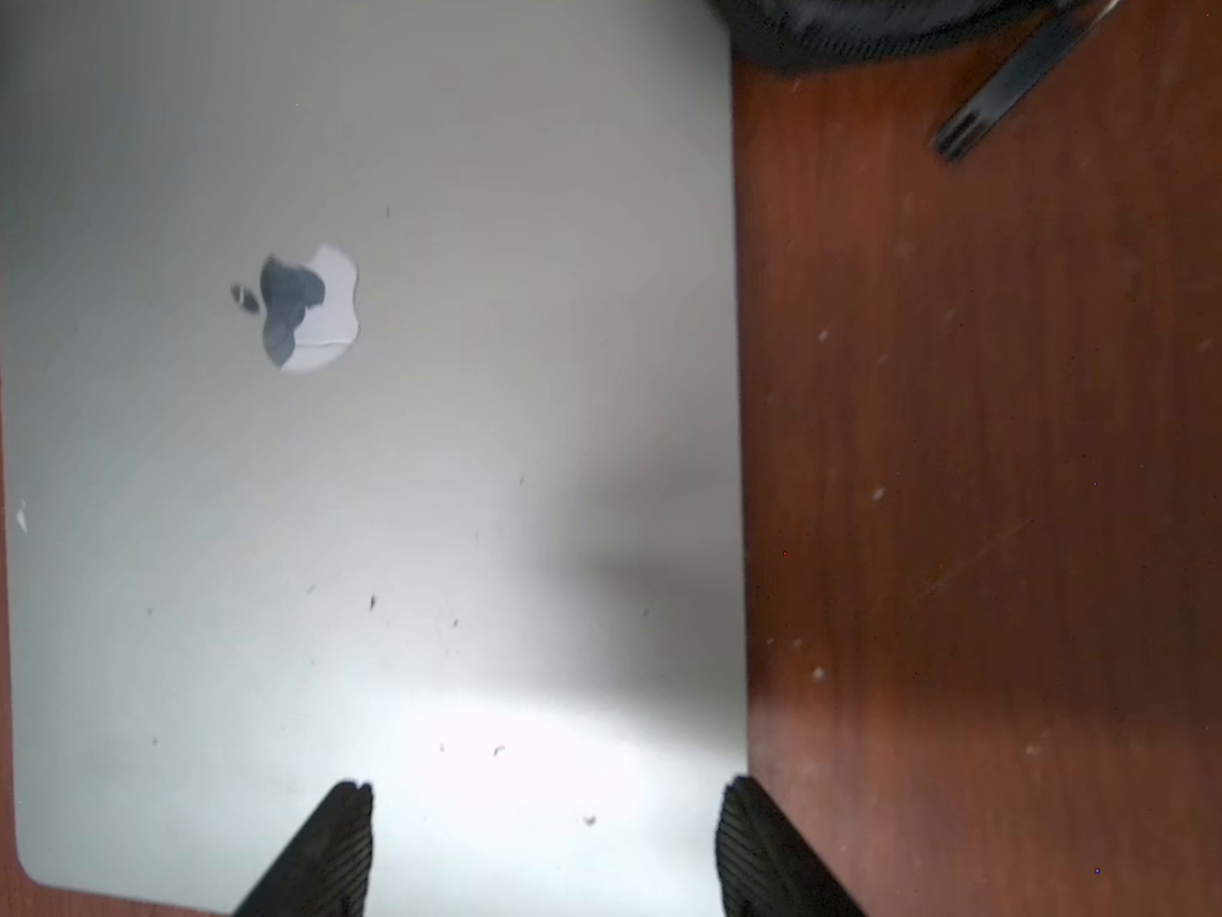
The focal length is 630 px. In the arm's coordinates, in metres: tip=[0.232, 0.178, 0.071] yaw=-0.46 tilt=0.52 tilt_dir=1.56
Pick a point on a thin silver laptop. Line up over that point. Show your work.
Thin silver laptop: pixel (365, 191)
Where the gripper would land: (624, 686)
Gap right in the image ≈ -0.068 m
Gap up in the image ≈ 0.118 m
Image right, in the arm's axes = (cos(yaw), sin(yaw)) = (cos(-0.46), sin(-0.46)) = (0.896, -0.444)
Image up, in the arm's axes = (-sin(yaw), cos(yaw)) = (0.444, 0.896)
Move = gap right × image right + gap up × image up = -0.068 × (0.896, -0.444) + 0.118 × (0.444, 0.896) = (-0.009, 0.136) m
New position = tip + move = (0.232, 0.178) + (-0.009, 0.136) = (0.223, 0.314) m
Distance to move = √((-0.009)² + 0.136²) = 0.136 m
Lined up to begin with (within 0.02 m)? 0.136 ≥ 0.02, so no
